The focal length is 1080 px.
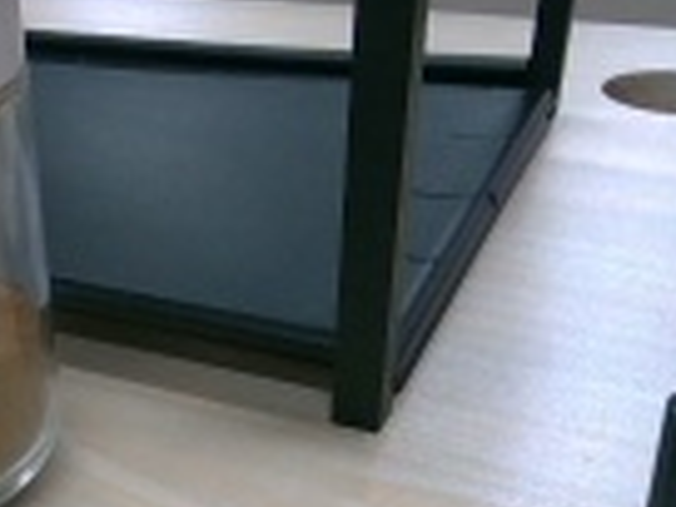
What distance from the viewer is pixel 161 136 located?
0.369 m

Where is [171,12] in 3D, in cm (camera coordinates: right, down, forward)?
(-8.6, -12.3, 56.2)

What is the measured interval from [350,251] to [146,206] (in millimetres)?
117

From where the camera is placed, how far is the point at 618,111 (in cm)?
42.1

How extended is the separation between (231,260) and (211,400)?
0.180 feet

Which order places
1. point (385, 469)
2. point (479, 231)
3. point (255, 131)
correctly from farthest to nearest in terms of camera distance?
point (255, 131) > point (479, 231) > point (385, 469)

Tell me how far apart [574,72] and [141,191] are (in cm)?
20.3

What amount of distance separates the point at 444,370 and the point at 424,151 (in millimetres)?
111

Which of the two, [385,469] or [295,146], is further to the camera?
[295,146]

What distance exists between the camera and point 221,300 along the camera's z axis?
27.3 cm

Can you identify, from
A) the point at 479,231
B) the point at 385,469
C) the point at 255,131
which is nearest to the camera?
the point at 385,469

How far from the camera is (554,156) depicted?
383 millimetres

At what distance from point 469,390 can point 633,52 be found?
26.7 cm

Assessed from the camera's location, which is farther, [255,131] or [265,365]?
[255,131]

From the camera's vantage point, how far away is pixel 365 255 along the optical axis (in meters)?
0.223

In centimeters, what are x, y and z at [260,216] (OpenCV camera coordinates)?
(-2.3, -1.1, 31.6)

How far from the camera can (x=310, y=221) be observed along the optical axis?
31.4 centimetres

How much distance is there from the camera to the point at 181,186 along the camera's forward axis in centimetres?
33.4

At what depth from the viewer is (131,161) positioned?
35.3 centimetres

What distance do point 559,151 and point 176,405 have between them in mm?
191

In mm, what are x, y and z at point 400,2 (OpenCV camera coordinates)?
(9, -43, 201)

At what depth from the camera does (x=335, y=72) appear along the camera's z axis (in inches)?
16.84

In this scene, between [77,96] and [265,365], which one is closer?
[265,365]
